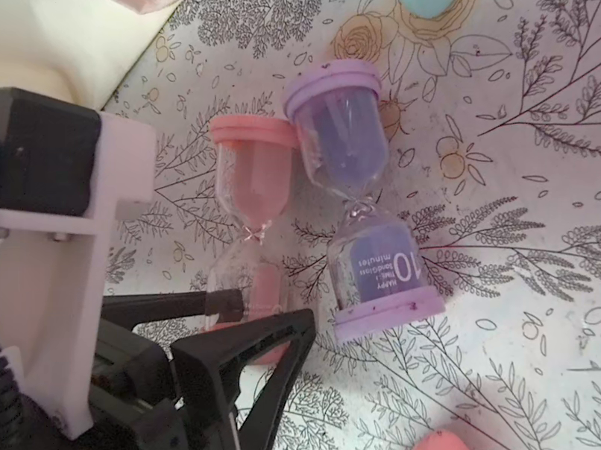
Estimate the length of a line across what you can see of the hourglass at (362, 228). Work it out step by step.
Physical size: about 9.7 cm
Edge pixels: (317, 69), (391, 327)
Size in pixels = sqrt((391 - 317)^2 + (327 - 69)^2) = 268 px
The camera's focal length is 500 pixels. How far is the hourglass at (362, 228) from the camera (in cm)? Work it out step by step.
Distance = focal length * physical size / size in pixels = 500 * 9.7 / 268 = 18.1 cm
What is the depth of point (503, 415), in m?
0.194
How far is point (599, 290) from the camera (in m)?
0.180
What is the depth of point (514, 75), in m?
0.201
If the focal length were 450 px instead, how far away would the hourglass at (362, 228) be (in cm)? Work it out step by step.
Distance = focal length * physical size / size in pixels = 450 * 9.7 / 268 = 16.3 cm
